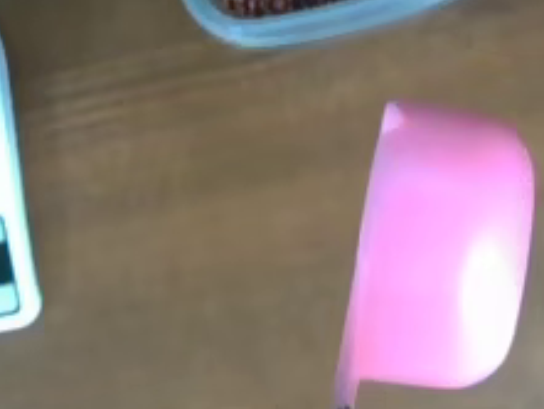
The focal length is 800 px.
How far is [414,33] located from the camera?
434 mm

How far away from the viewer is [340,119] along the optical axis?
0.439 m

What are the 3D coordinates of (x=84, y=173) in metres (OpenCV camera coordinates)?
(-0.106, -0.018, 0.472)

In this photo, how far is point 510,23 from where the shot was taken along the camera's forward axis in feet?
1.381

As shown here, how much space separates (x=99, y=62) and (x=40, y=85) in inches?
1.51

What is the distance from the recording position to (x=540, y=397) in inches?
15.76

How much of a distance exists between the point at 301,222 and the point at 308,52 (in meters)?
0.095

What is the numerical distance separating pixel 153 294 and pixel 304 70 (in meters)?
0.150

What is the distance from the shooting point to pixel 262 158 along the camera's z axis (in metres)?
0.448

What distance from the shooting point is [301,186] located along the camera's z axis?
44.1 cm

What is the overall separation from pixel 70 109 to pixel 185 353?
0.157m

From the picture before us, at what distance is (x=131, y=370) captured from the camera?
454 mm

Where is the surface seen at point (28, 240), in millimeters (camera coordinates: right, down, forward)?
(-134, 19, 462)

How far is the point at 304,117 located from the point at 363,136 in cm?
3.5

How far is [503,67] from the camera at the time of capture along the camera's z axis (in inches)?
16.52

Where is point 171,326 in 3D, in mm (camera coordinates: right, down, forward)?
(-54, 67, 451)

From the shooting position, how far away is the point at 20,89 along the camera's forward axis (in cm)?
48.7

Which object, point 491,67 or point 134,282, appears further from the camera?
point 134,282

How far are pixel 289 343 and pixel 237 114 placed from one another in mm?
130
